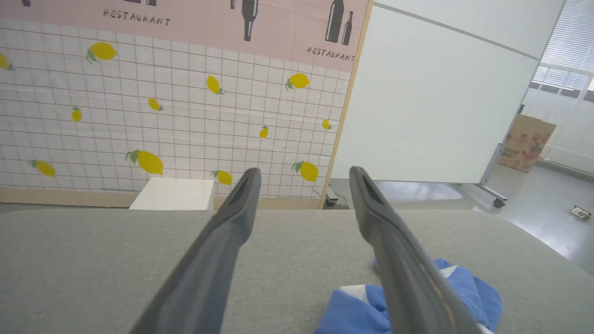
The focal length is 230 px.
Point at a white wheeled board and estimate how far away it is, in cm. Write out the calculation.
Location: (440, 85)
Endpoints: (419, 181), (456, 28)
Size in pixels = √((456 − 419)² + (181 − 28)²) = 157 px
Physical size ≈ 80.7 cm
Depth = focal length × physical size ÷ size in pixels = 230 × 80.7 ÷ 157 = 118.2 cm
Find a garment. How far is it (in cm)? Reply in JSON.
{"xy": [355, 314], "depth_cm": 18.7}
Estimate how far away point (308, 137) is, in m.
0.87
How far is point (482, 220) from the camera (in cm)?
51.6
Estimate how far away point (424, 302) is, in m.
0.05
